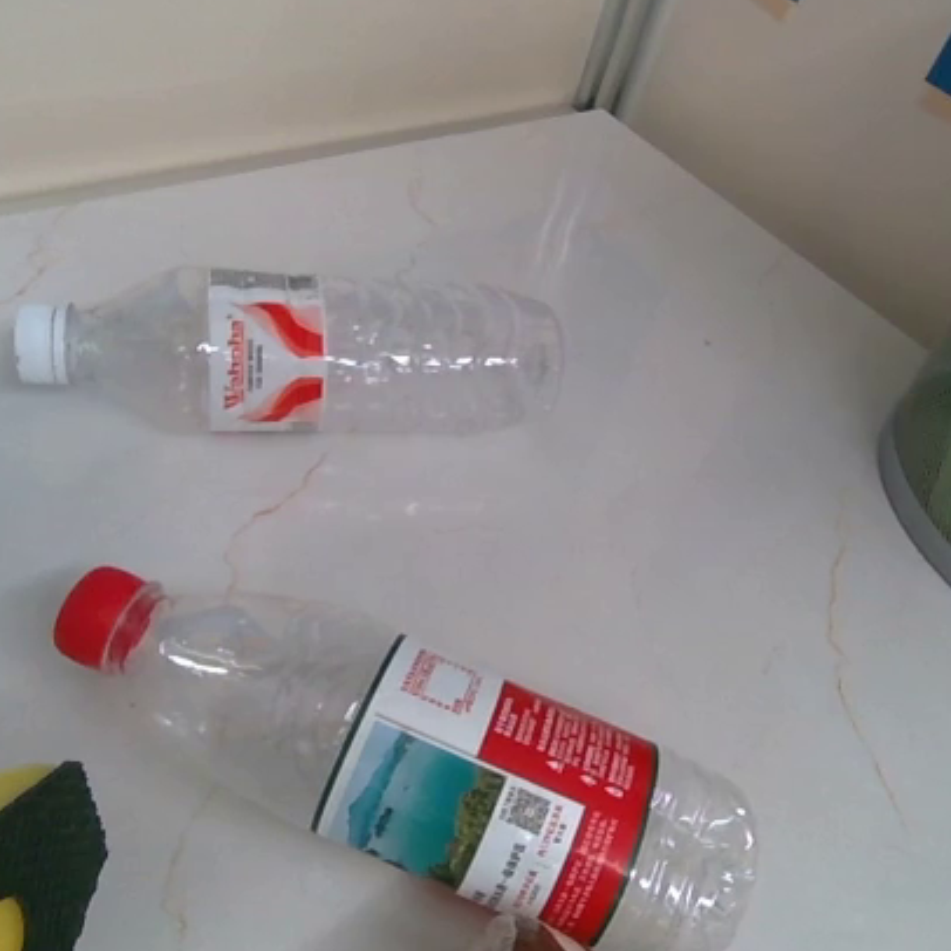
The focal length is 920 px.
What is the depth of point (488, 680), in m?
0.29
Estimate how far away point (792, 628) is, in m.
0.42
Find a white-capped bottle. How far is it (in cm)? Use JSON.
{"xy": [197, 350], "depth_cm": 36.3}
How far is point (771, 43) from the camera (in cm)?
67.2
